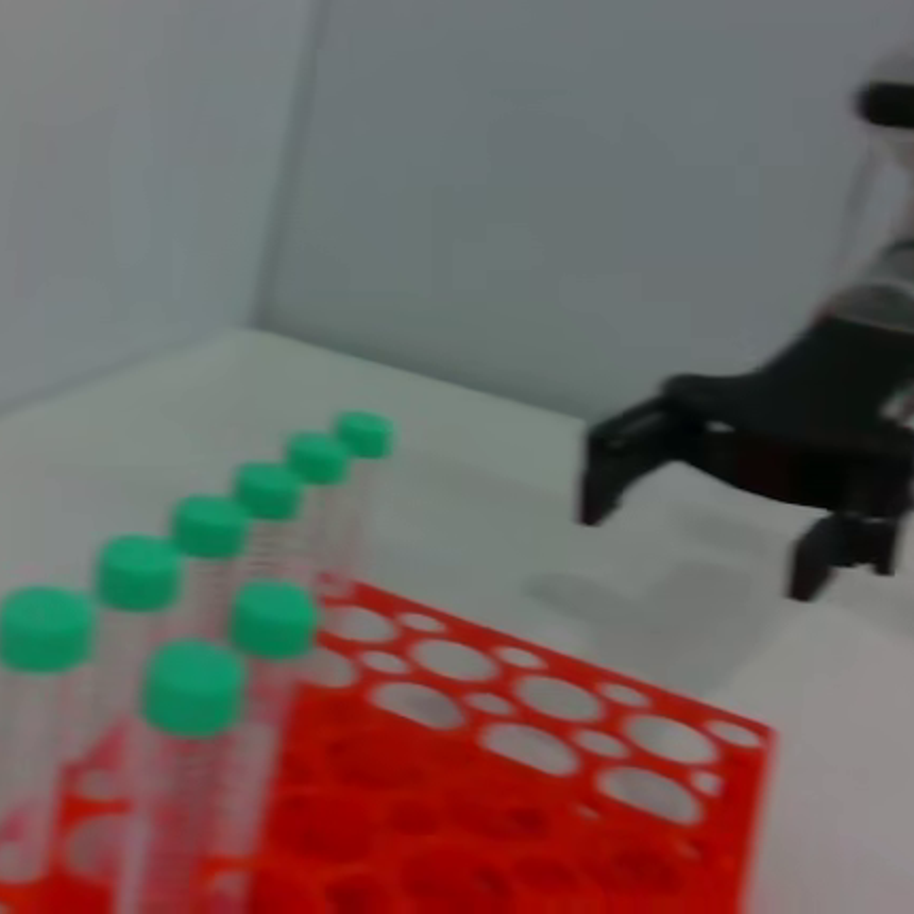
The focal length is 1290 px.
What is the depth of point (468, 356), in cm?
93.3
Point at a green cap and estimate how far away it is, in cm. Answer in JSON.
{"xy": [196, 679], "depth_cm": 26.0}
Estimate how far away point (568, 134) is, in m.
0.872
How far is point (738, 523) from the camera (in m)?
0.765
